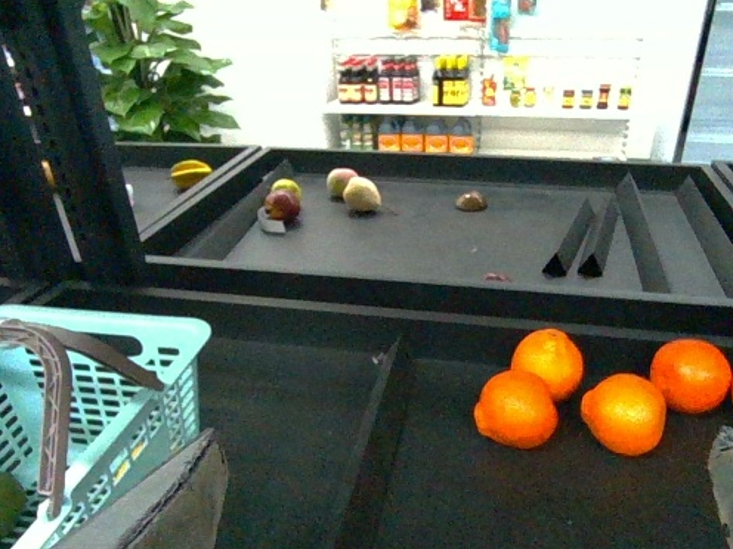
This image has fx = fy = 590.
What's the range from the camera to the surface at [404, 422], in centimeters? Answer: The camera is 73.9 centimeters from the surface at [404, 422].
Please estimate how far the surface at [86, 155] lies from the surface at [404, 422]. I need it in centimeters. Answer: Best guess: 61.0 centimeters.
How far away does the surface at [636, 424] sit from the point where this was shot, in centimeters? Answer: It's about 62.3 centimeters away.
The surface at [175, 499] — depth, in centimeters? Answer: Estimated at 8.2 centimeters.
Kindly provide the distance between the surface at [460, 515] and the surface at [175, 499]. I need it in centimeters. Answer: They're about 58.1 centimeters apart.
